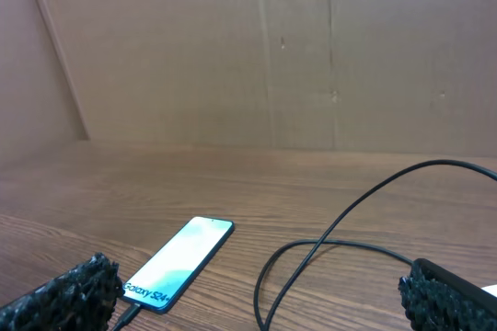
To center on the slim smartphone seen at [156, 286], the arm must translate left.
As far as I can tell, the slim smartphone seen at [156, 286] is 13 inches from the camera.
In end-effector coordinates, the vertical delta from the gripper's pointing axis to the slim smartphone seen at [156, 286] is 8 inches down.
